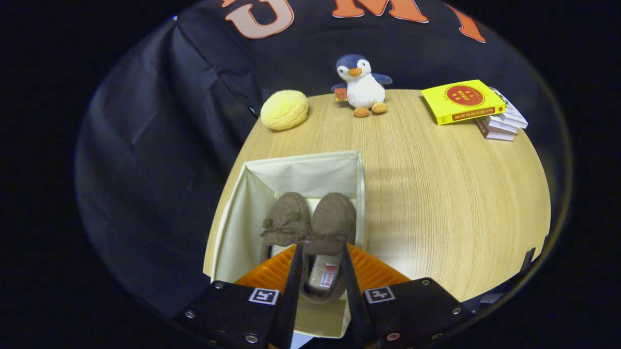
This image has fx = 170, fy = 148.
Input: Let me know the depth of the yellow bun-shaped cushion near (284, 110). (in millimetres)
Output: 495 mm
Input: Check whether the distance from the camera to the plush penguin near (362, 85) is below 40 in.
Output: yes
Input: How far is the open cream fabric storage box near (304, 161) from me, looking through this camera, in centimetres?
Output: 25.3 cm
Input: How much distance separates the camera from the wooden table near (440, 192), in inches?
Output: 11.4 in
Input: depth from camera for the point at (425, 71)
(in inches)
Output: 17.4 in
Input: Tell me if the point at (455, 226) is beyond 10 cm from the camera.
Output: yes
